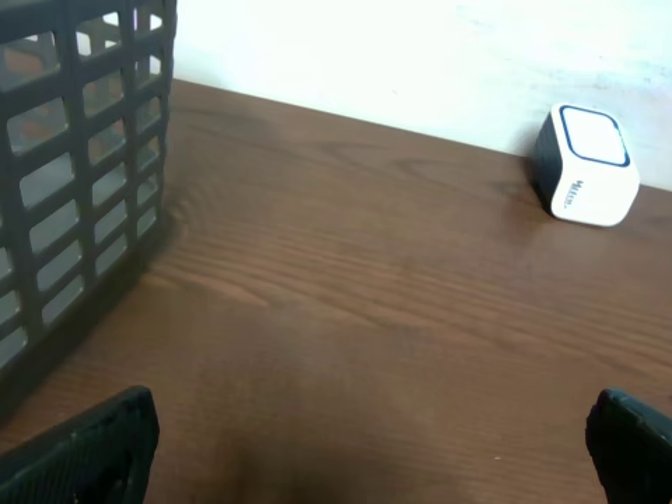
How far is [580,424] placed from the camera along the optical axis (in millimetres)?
273

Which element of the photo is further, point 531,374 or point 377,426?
point 531,374

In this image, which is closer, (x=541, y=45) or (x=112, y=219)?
(x=112, y=219)

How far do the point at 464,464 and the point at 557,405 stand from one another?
0.085 metres

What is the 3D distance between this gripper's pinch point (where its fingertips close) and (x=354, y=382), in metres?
0.185

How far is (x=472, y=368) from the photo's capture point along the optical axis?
0.296 m

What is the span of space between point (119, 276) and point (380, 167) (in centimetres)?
29.0

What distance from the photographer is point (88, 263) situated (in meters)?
0.236

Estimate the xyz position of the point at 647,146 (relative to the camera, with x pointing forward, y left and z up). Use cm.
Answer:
(55.5, -40.3, 13.7)

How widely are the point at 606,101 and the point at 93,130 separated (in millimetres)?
562

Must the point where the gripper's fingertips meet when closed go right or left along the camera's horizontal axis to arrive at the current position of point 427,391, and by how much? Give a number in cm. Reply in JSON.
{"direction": "right", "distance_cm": 5.1}

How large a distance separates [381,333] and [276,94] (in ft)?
1.290

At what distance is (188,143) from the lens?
0.466 meters

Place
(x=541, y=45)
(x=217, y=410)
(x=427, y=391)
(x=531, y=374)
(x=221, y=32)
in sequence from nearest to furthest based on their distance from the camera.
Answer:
(x=217, y=410) → (x=427, y=391) → (x=531, y=374) → (x=541, y=45) → (x=221, y=32)

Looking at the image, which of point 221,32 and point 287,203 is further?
point 221,32

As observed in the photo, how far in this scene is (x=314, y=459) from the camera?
23.4 cm

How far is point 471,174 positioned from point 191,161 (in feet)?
0.998

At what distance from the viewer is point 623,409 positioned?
0.080 meters

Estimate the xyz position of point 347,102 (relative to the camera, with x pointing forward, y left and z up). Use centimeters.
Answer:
(57.9, -1.6, 19.0)

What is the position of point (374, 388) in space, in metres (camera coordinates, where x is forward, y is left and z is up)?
(0.273, -0.024, -0.082)

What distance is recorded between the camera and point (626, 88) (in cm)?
51.8

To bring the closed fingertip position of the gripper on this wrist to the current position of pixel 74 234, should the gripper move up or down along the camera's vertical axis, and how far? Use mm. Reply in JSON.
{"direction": "up", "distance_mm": 42}

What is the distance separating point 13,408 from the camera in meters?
0.234

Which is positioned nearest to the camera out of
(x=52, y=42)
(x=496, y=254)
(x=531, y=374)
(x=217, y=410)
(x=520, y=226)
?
(x=52, y=42)

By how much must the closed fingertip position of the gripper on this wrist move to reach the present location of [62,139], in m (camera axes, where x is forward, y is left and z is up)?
(0.086, 0.111, 0.077)

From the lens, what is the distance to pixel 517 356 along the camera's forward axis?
0.311 meters

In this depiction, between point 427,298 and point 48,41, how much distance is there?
268 millimetres
